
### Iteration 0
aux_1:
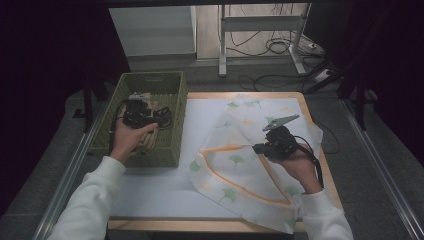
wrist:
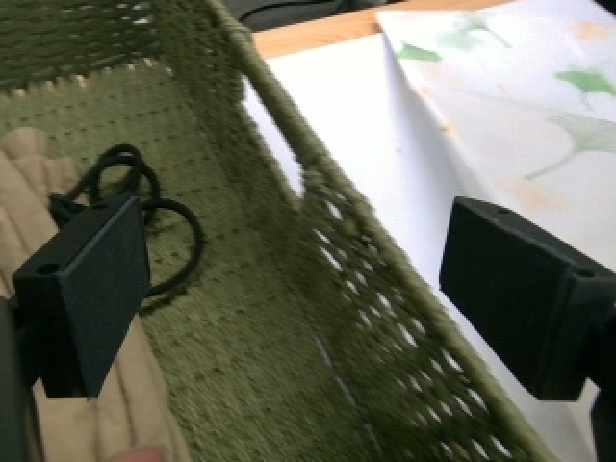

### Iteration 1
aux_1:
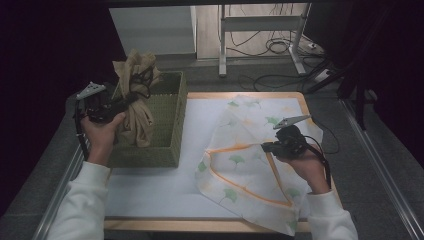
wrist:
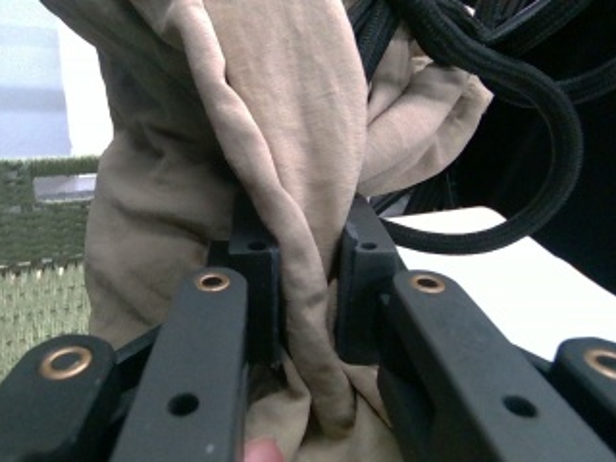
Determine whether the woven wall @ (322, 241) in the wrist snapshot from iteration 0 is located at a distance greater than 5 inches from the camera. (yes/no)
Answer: yes
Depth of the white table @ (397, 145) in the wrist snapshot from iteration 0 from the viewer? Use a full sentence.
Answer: From the lens, the white table @ (397, 145) in the wrist snapshot from iteration 0 is about 13.5 inches away.
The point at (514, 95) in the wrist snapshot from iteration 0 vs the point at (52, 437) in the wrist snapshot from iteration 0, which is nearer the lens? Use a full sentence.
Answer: When the point at (514, 95) in the wrist snapshot from iteration 0 and the point at (52, 437) in the wrist snapshot from iteration 0 are compared by distance to the camera, the closer is the point at (52, 437) in the wrist snapshot from iteration 0.
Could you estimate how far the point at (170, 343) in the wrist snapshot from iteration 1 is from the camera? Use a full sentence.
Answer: The depth of the point at (170, 343) in the wrist snapshot from iteration 1 is 2.4 inches.
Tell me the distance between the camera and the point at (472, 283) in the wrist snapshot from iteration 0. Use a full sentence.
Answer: The camera sees the point at (472, 283) in the wrist snapshot from iteration 0 at a depth of 3.9 inches.
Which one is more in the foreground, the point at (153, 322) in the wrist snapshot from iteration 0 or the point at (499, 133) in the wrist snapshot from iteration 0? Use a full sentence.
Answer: In the depth comparison of the point at (153, 322) in the wrist snapshot from iteration 0 and the point at (499, 133) in the wrist snapshot from iteration 0, the closer one is the point at (153, 322) in the wrist snapshot from iteration 0.
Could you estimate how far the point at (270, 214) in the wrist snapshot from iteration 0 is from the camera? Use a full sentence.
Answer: In camera coordinates, the point at (270, 214) in the wrist snapshot from iteration 0 has a depth of 9.5 inches.
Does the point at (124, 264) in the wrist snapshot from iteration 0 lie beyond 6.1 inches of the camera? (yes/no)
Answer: no
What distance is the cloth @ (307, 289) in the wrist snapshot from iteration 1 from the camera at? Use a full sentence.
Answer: The cloth @ (307, 289) in the wrist snapshot from iteration 1 has a depth from the camera of 3.5 inches.
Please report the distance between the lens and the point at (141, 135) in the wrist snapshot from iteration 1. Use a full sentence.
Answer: The point at (141, 135) in the wrist snapshot from iteration 1 appears at a camera distance of 4.6 inches.
